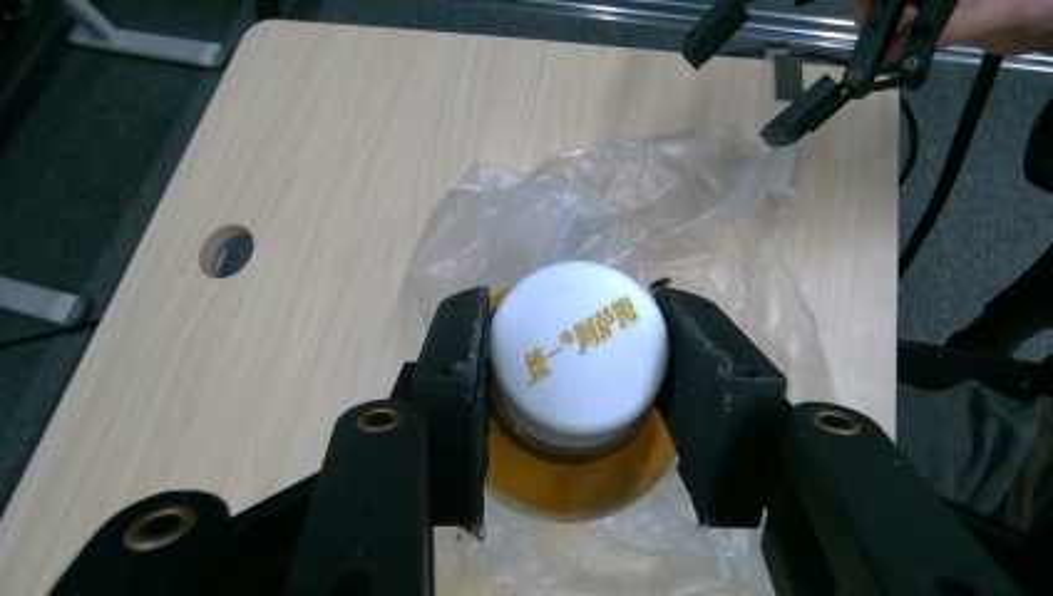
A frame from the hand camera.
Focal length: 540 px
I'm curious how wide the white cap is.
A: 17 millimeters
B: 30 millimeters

B: 30 millimeters

